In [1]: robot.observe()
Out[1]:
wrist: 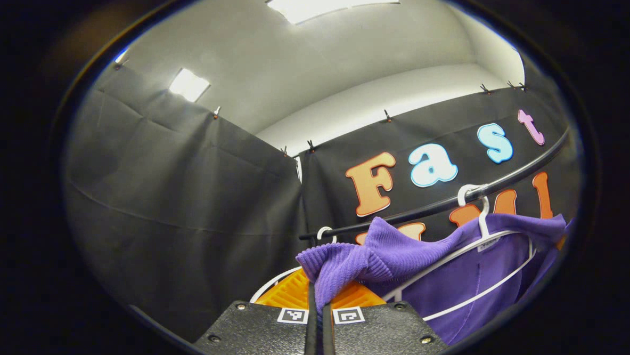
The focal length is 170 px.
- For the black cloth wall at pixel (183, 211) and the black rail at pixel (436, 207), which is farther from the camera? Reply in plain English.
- The black cloth wall is deeper.
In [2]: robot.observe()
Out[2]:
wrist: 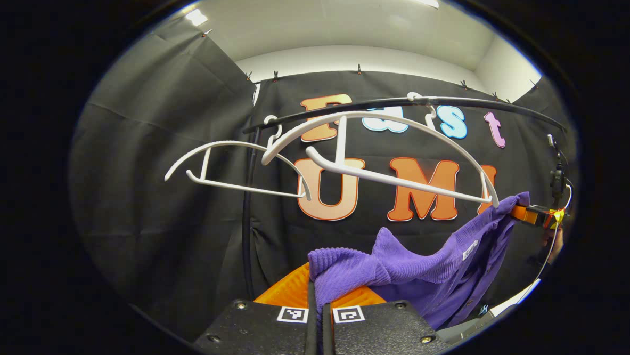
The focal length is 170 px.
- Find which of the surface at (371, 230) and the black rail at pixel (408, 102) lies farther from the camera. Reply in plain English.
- That would be the surface at (371, 230).
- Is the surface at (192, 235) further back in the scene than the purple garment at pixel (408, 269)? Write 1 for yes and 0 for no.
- 1
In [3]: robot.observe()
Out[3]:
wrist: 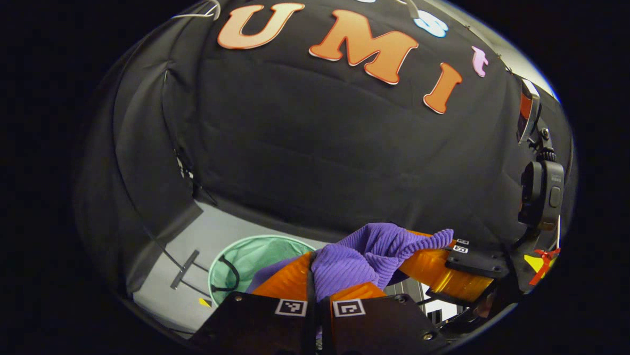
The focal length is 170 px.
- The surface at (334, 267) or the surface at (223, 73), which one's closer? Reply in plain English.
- Pretty sure it's the surface at (334, 267).
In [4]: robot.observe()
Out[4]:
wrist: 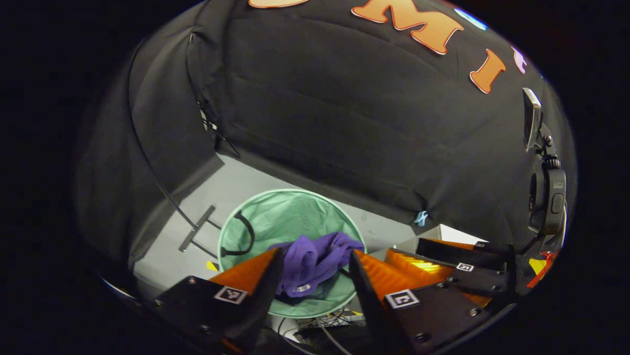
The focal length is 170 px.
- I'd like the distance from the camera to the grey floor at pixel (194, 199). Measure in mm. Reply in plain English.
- Maybe 623 millimeters.
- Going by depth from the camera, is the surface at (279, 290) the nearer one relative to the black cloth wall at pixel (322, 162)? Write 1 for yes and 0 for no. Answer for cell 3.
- 1
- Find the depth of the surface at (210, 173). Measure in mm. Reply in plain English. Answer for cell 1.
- Its depth is about 579 millimeters.
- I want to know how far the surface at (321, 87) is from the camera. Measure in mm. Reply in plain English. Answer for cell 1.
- It's about 1761 millimeters away.
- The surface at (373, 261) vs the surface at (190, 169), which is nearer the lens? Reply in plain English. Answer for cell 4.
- It's the surface at (373, 261).
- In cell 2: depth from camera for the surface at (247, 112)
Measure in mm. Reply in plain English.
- Estimated at 849 millimeters.
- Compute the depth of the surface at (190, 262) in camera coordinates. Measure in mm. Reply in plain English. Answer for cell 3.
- The camera is 479 millimeters from the surface at (190, 262).
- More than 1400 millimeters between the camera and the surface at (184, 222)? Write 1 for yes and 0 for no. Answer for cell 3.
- 0
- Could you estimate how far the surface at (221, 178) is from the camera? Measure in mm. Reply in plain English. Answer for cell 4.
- It's about 739 millimeters away.
